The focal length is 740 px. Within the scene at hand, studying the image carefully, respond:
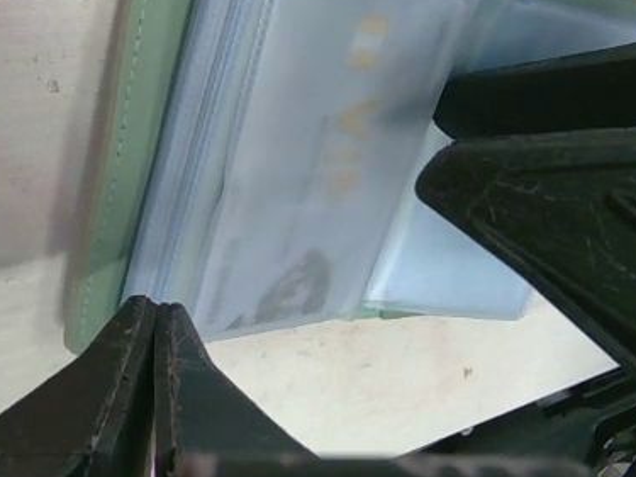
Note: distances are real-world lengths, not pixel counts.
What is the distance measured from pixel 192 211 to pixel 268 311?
4.2 centimetres

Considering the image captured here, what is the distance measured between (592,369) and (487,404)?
0.213ft

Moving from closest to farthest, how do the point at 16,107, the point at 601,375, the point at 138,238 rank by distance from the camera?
the point at 16,107 → the point at 138,238 → the point at 601,375

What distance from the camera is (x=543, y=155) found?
149mm

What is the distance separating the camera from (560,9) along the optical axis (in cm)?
20.4

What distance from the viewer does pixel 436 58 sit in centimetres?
18.4

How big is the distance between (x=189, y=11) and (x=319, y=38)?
1.16 inches

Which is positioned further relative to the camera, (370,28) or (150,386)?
(370,28)

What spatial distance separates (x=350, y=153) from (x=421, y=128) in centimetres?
2.3

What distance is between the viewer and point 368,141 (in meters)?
0.184

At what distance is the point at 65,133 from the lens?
14.4 cm

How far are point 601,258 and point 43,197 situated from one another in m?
0.114

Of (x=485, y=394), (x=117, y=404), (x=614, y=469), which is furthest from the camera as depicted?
(x=614, y=469)

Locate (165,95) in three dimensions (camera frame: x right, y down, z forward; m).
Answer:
(-0.032, -0.030, 0.152)

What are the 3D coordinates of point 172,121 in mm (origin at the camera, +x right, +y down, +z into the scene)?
(-31, -25, 152)

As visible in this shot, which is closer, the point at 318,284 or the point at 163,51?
the point at 163,51

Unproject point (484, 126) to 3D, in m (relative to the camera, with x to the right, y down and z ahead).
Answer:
(0.041, -0.028, 0.195)

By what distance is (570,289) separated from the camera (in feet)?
0.526

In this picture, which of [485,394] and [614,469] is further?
[614,469]

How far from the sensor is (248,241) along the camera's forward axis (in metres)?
0.177

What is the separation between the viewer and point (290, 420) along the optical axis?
247 millimetres

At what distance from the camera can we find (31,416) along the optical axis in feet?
0.268

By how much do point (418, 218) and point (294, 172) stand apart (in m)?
0.051
